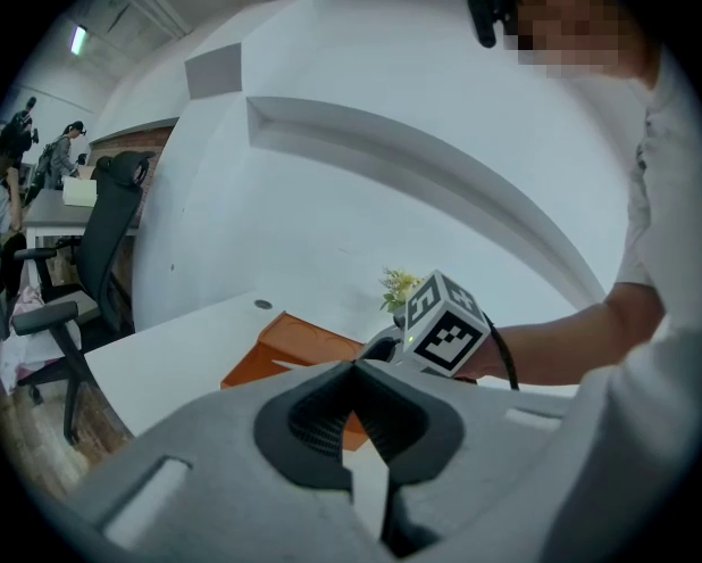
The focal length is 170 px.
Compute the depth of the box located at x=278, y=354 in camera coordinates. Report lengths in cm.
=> approx. 32.3 cm
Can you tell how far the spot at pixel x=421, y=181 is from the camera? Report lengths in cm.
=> approx. 57.6 cm
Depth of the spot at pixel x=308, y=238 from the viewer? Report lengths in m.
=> approx. 0.637 m
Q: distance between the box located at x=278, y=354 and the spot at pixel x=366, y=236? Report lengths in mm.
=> approx. 483 mm
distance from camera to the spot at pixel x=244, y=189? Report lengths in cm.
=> approx. 62.4 cm
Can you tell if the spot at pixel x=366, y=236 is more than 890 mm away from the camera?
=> no
